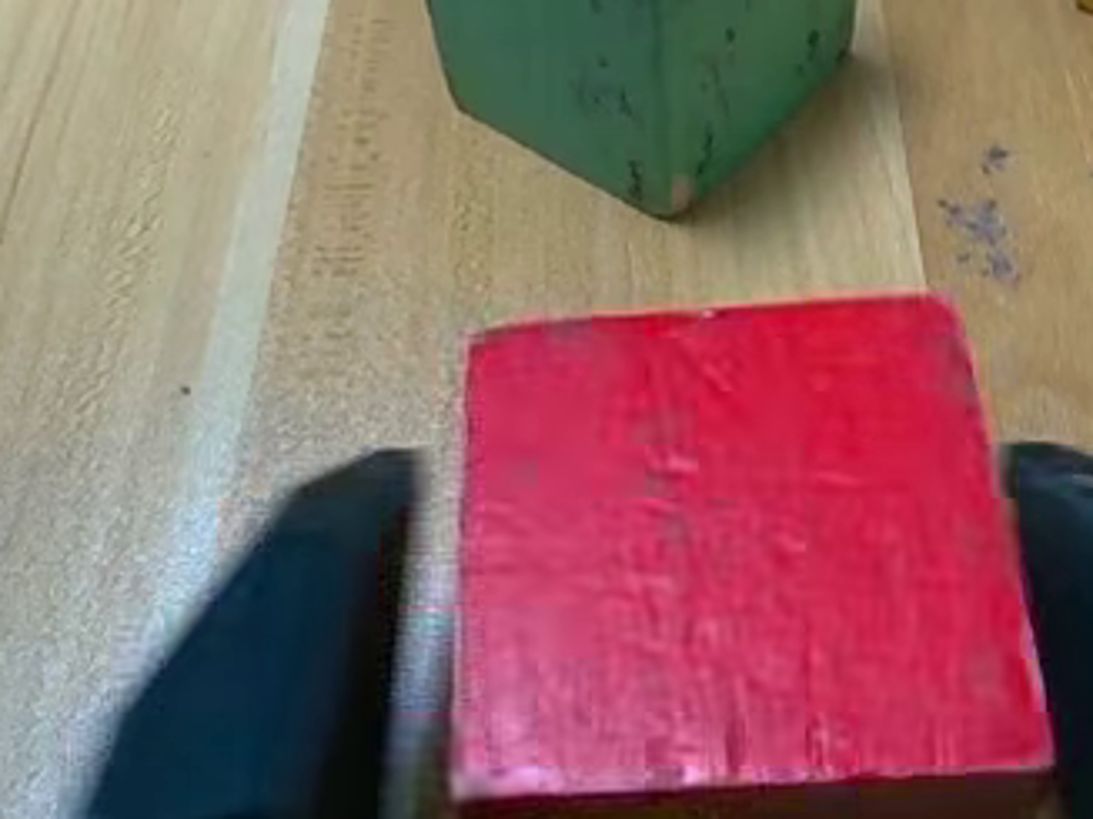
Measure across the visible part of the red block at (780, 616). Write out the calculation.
Actual span ≈ 4.1 cm
Edge pixels: (458, 626), (1022, 609)
Span in pixels = √((1022 - 458)² + (626 - 609)²) = 564 px
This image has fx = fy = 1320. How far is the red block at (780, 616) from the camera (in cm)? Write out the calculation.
Distance from the camera = focal length · actual span / span in pixels = 1320 · 4.1 / 564 = 9.6 cm
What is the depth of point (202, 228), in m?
0.173
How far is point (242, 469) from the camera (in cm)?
15.1
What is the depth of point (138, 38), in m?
0.198
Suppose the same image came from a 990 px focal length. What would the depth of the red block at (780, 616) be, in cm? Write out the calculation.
Distance from the camera = focal length · actual span / span in pixels = 990 · 4.1 / 564 = 7.2 cm
